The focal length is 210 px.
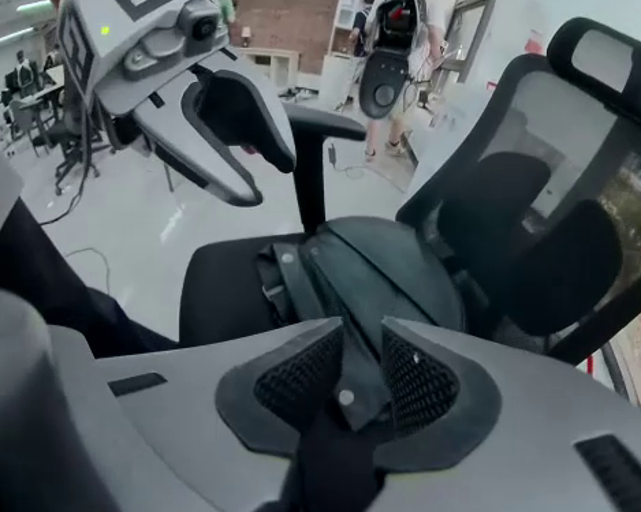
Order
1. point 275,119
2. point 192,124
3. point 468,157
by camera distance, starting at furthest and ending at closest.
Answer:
1. point 468,157
2. point 275,119
3. point 192,124

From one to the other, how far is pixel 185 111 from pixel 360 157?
2.002 m

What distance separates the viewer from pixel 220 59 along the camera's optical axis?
0.102 meters

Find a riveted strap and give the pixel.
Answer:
[353,343]

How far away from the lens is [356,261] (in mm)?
325

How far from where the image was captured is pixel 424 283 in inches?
11.56

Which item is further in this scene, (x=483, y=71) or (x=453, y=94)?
(x=453, y=94)

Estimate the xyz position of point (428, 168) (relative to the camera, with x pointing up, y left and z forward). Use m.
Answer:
(0.431, -0.536, 0.876)

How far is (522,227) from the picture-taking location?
245 mm

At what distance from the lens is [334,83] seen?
2.542m

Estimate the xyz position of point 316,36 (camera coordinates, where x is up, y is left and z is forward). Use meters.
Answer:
(3.636, 0.244, 2.319)

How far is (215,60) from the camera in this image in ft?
0.329

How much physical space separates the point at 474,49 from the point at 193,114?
2437 mm

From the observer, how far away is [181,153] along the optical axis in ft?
0.337

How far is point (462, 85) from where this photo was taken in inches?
21.60

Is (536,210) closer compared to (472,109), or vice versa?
(536,210)

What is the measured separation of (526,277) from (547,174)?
182 millimetres

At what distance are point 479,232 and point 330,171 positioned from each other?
4.918ft
